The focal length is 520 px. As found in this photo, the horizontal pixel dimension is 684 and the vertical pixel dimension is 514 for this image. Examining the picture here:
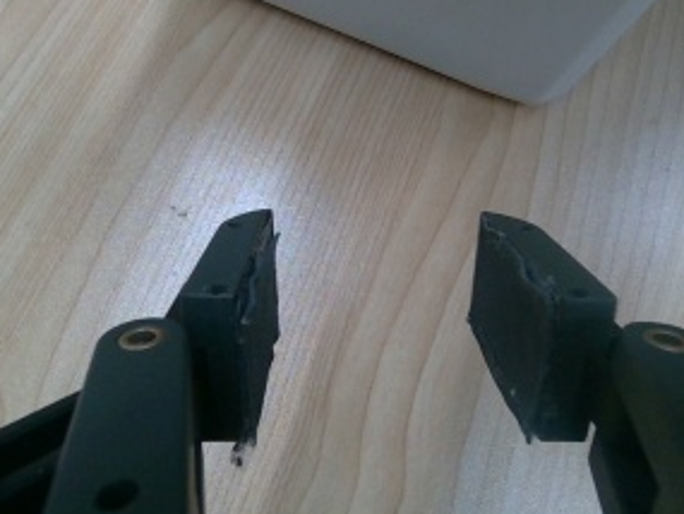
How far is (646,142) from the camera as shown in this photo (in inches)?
7.34

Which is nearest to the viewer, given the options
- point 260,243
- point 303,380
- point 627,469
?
point 627,469

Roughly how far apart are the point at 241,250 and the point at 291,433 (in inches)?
3.40

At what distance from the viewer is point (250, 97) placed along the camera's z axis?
0.184 meters

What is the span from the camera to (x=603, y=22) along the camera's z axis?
13.2cm

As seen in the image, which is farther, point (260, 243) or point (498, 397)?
point (498, 397)

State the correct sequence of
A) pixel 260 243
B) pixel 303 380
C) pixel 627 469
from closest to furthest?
pixel 627 469 → pixel 260 243 → pixel 303 380

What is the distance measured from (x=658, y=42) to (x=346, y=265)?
0.148 metres

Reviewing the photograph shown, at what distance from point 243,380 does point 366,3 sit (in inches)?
5.13

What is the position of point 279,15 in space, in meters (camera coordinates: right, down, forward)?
(-0.023, -0.089, 0.192)

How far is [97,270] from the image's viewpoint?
16.8cm

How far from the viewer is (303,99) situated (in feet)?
0.605

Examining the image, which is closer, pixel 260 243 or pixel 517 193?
pixel 260 243

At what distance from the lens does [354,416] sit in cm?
16.2

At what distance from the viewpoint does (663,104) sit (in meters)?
0.191

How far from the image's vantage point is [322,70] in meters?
0.187

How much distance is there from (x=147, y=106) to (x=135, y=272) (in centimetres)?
5.9

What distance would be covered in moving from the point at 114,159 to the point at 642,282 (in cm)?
18.4

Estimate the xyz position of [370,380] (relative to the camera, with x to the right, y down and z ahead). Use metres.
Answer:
(0.009, 0.039, 0.164)

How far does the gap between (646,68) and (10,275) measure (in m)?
0.235

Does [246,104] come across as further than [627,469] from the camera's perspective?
Yes

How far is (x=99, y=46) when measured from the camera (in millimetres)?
186

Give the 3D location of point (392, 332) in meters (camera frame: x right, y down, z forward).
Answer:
(0.016, 0.024, 0.168)
